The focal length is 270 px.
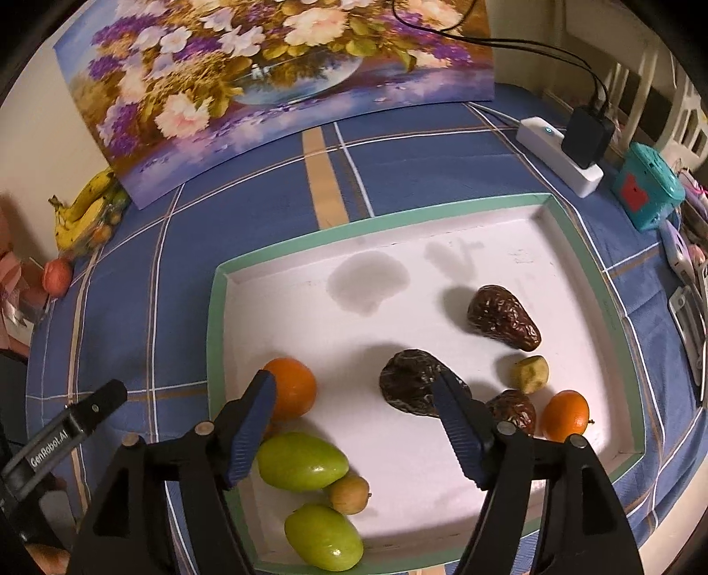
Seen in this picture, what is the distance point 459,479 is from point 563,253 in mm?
194

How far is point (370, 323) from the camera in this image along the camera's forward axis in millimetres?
186

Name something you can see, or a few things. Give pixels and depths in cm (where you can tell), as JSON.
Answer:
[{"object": "white tray", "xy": [575, 274], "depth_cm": 16.6}, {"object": "dark wrinkled fruit", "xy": [413, 384], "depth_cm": 13.7}, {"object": "orange", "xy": [290, 388], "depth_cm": 14.7}, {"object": "flower painting", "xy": [275, 74]}]

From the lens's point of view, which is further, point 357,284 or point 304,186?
point 304,186

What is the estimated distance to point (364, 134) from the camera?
0.28m

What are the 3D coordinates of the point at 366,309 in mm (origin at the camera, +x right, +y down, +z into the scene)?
(10, 4, 191)

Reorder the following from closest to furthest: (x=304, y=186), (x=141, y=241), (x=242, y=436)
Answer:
(x=242, y=436) < (x=304, y=186) < (x=141, y=241)

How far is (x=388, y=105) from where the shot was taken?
0.29m

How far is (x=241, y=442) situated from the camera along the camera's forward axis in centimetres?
7.2

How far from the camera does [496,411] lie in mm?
125

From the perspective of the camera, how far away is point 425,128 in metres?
0.27

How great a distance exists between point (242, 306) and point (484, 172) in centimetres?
26.1

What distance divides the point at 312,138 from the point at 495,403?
0.33 metres

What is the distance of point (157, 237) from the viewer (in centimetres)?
27.3

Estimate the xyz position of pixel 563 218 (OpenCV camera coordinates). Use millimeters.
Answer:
(176, -71, 167)

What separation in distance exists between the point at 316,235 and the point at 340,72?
244 mm

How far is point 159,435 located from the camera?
17.7cm

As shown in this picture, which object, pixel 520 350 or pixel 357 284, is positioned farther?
pixel 357 284
